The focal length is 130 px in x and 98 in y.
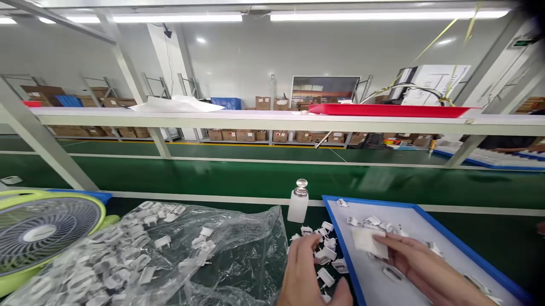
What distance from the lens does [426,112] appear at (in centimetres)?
38.4

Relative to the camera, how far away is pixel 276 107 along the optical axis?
286.7 cm

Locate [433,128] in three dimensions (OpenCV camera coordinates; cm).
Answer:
(48.6, -9.3, 39.5)

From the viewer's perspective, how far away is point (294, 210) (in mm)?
437

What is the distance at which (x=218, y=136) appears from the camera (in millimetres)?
3473

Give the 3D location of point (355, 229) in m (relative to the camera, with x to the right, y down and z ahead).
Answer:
(0.191, 0.230, 0.297)

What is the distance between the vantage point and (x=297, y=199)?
0.414 metres

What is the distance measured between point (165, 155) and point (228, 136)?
100.56 inches

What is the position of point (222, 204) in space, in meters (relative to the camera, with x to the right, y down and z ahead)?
(-0.212, 0.309, 0.589)

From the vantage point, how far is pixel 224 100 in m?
2.785

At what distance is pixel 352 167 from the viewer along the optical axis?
1.473m

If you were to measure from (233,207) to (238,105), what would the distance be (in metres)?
3.022

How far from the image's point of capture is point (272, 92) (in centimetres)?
276.8

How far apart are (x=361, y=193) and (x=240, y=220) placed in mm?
1529

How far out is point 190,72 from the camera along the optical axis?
290.8 cm
